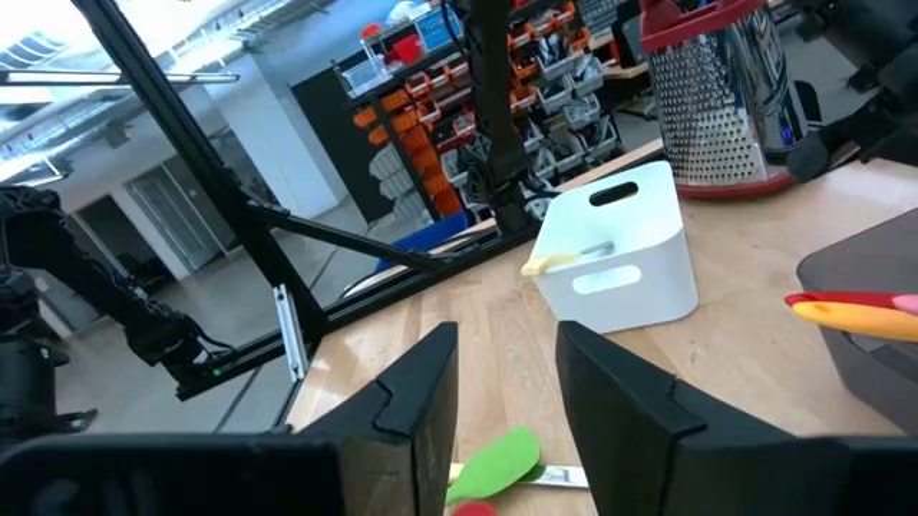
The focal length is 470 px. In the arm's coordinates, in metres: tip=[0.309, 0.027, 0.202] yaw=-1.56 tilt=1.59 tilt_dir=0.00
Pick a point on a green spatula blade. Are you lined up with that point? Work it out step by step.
Green spatula blade: at (494, 462)
Spot straight below the gripper: below the image
Gap right in the image ≈ -0.085 m
Gap up in the image ≈ 0.186 m
Image right, in the arm's axes = (cos(yaw), sin(yaw)) = (cos(-1.56), sin(-1.56)) = (0.011, -1.000)
Image up, in the arm's axes = (-sin(yaw), cos(yaw)) = (1.000, 0.011)
Move = gap right * image right + gap up * image up = -0.085 * (0.011, -1.000) + 0.186 * (1.000, 0.011) = (0.185, 0.087) m
Target = tip + move = (0.309, 0.027) + (0.185, 0.087) = (0.494, 0.114) m
Length of the move = sqrt(0.185^2 + 0.087^2) = 0.204 m
Lined up (within 0.02 m)? 0.204 >= 0.02, so no
